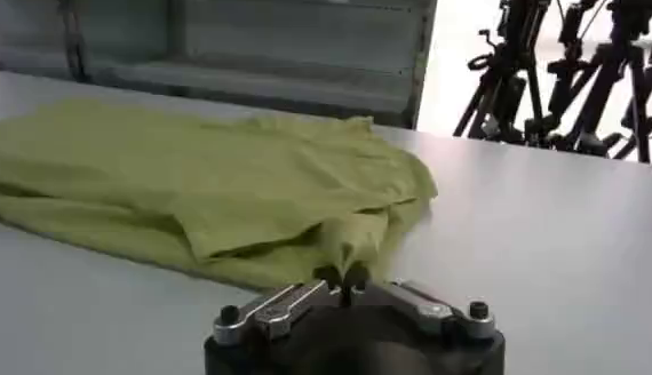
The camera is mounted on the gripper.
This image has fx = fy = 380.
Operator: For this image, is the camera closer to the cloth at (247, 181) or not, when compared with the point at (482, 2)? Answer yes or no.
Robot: yes
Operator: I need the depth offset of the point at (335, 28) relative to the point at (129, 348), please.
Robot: ~111.4 centimetres
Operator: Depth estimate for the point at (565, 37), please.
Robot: ~94.4 centimetres
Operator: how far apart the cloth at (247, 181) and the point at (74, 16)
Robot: ~103.4 centimetres
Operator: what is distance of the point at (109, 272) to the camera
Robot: ~22.9 centimetres
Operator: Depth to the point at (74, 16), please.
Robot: ~104.4 centimetres
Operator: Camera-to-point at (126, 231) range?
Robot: ~28.7 centimetres
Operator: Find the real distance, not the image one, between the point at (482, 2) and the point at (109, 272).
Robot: ~135.0 centimetres
